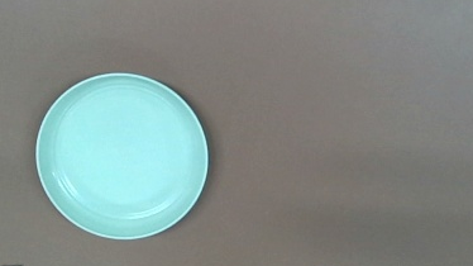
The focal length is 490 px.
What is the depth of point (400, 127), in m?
0.58
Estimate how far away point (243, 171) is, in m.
0.59
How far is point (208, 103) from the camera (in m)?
0.58
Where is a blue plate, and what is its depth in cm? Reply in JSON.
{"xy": [122, 147], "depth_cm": 58.2}
